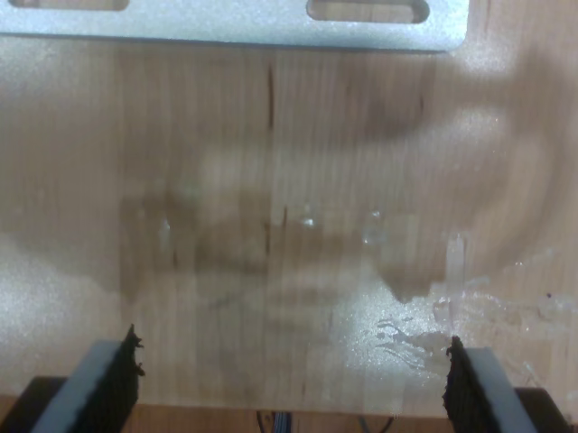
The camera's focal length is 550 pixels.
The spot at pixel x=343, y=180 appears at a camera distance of 16.9 centimetres.
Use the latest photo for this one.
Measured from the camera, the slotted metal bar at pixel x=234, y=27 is 15.3 centimetres away.
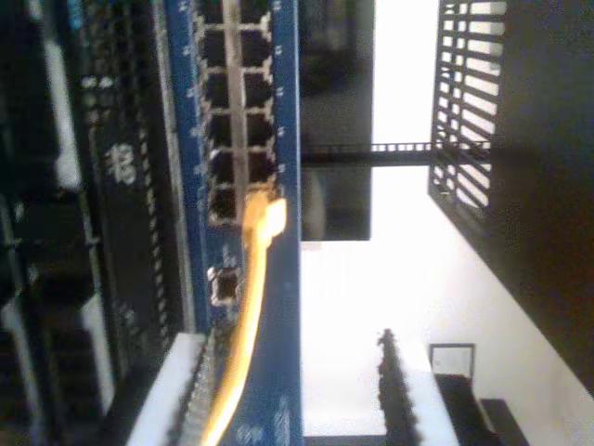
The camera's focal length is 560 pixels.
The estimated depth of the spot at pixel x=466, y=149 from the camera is 50.4 centimetres.
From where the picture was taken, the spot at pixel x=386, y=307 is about 368.5 centimetres away.
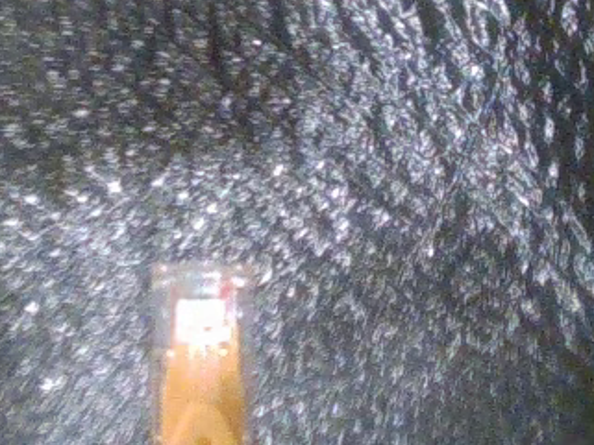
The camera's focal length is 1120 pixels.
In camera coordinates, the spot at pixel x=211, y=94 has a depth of 32.5 centimetres.
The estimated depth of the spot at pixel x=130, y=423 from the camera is 34.6 centimetres.
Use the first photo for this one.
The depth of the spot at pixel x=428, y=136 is 16.5 centimetres.
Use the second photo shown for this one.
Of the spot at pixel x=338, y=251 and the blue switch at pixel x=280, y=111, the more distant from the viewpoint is the spot at pixel x=338, y=251.
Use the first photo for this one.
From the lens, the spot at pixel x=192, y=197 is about 17.0 centimetres away.
